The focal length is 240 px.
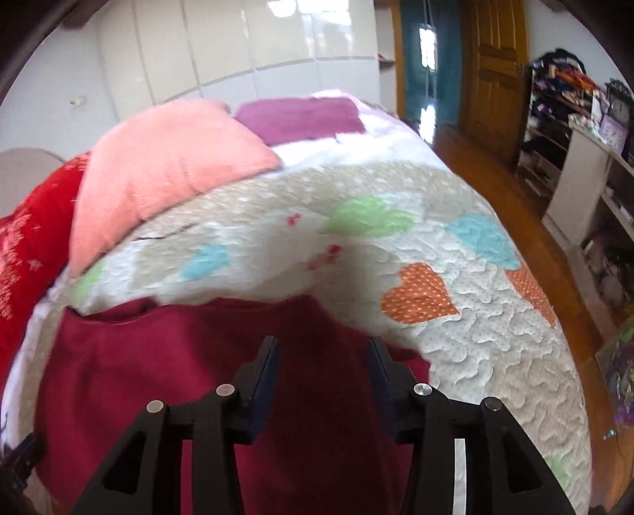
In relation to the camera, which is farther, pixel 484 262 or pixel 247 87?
pixel 247 87

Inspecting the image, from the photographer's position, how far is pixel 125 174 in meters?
0.257

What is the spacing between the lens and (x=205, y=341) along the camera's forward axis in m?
0.153

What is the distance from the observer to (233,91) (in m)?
1.264

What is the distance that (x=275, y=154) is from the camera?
0.344 m

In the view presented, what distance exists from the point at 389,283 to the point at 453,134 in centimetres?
280.5

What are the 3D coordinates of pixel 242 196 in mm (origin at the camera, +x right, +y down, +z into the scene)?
(-108, -122, 324)

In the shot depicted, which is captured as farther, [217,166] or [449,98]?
[449,98]

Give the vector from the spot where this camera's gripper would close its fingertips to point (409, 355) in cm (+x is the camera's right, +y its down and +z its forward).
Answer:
(6.0, 1.3, 2.1)

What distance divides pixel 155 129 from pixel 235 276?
0.314 m

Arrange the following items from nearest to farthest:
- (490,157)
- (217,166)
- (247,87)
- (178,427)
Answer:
(178,427) < (217,166) < (247,87) < (490,157)

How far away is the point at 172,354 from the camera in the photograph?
5.86 inches

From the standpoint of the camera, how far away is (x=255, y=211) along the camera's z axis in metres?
0.294

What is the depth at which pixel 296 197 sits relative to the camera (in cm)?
30.4

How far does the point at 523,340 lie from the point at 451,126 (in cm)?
317.9

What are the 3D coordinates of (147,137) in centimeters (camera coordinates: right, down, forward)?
(-27.6, -23.3, 27.0)

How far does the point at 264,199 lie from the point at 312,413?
0.894 feet

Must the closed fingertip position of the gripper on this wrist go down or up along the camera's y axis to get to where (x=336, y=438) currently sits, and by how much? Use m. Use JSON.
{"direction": "down", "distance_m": 0.051}

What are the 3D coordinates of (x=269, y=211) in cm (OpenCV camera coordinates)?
(-6.0, -8.7, 29.1)

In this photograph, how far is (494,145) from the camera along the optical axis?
1618mm

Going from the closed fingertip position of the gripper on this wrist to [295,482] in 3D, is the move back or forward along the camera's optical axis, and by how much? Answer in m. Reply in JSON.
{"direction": "back", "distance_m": 0.028}

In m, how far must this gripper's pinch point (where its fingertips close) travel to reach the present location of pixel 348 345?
0.031

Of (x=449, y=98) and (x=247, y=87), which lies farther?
(x=449, y=98)

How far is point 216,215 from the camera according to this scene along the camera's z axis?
0.302 metres

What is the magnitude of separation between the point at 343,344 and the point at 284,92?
1.818 meters

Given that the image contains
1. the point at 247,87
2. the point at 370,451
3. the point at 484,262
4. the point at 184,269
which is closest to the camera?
the point at 370,451

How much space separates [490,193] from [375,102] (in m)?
1.065
